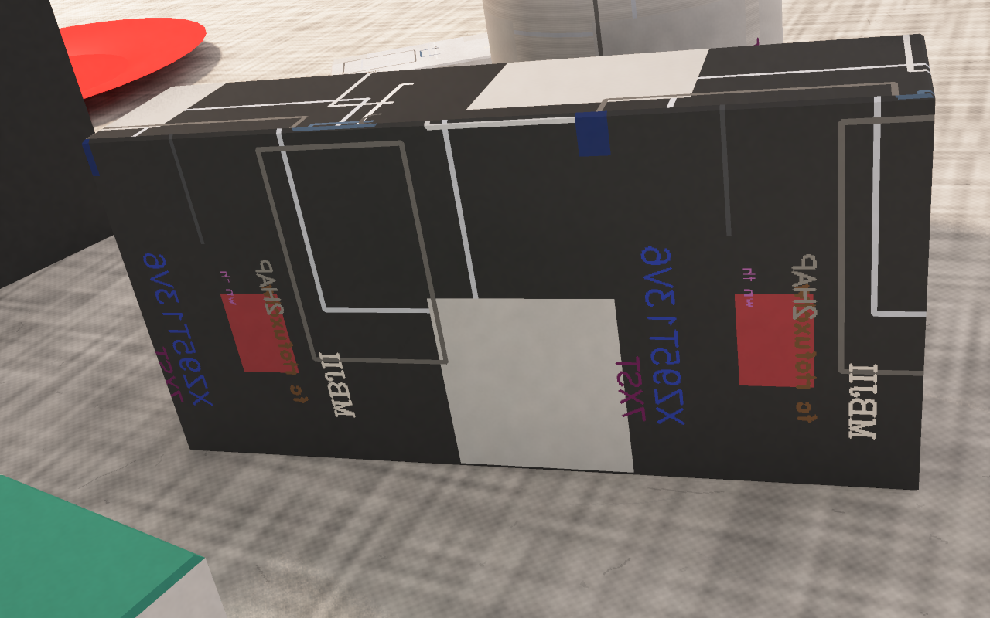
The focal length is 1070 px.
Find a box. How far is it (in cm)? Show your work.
Location: (546, 261)
Endpoints: (112, 227), (928, 262)
Size in the image = √((928 - 112)² + (262 - 227)²) = 817 px
Actual size ≈ 18.1 cm
Depth = focal length · actual size / size in the image = 1070 · 18.1 / 817 = 23.7 cm
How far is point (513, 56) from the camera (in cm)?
30.5
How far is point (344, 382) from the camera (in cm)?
25.9
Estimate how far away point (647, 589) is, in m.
0.22
